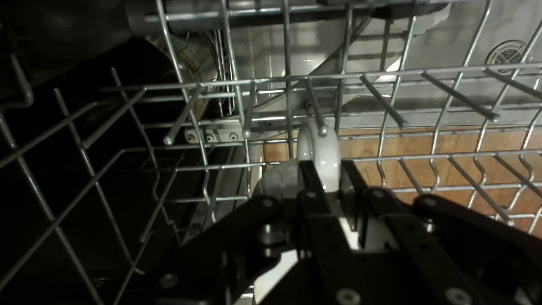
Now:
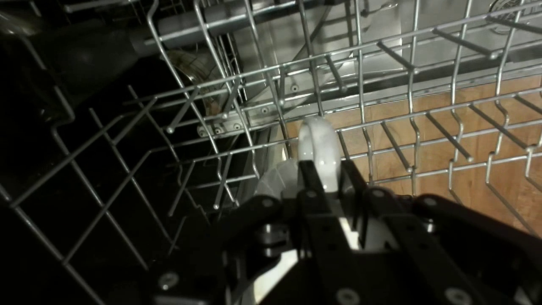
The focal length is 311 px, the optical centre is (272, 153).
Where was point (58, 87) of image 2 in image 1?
[16, 57]
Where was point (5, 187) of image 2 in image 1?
out of view
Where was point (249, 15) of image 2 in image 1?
[285, 11]
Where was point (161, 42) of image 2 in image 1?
[166, 22]
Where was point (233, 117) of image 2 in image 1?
[230, 126]
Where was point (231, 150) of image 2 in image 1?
[223, 164]
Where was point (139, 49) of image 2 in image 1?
[136, 26]
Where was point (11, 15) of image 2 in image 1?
out of view
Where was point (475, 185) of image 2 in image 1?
hidden
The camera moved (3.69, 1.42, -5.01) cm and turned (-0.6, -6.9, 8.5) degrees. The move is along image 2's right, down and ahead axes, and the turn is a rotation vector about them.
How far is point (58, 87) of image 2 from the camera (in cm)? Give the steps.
Match in image 1: (16, 57)
Lens distortion: small
Corrected for the turn = (16, 57) rotated by (0.6, 6.9, -8.5) degrees = (63, 95)
Shift in y = 95 - 87 = 8 px, too small to triangulate
Depth: about 21.7 cm
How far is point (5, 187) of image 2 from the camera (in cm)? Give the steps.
Match in image 1: out of view, so can't triangulate
Depth: about 19.4 cm
